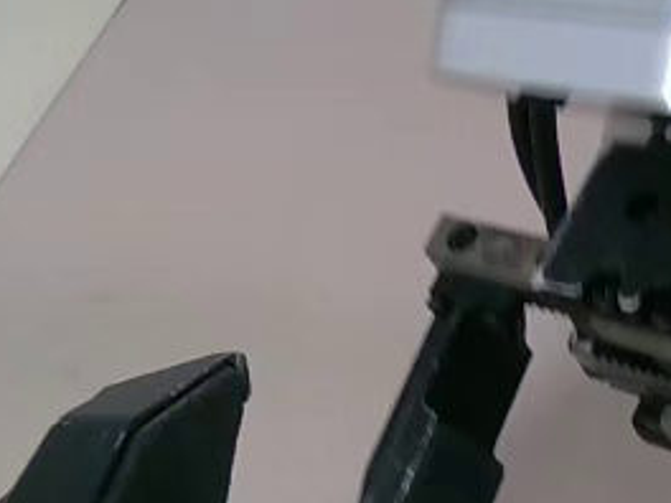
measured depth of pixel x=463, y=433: 7.8 in
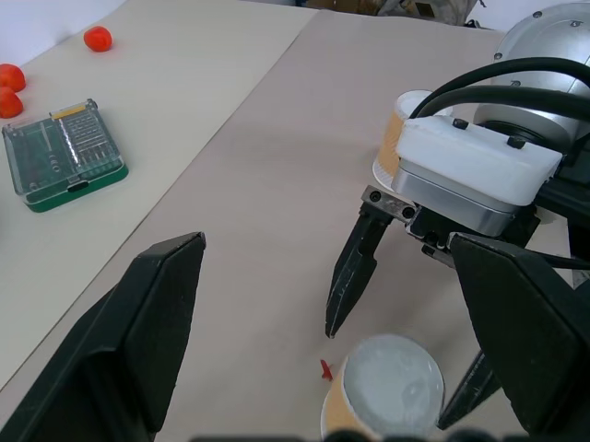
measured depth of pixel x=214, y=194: 15.4 in
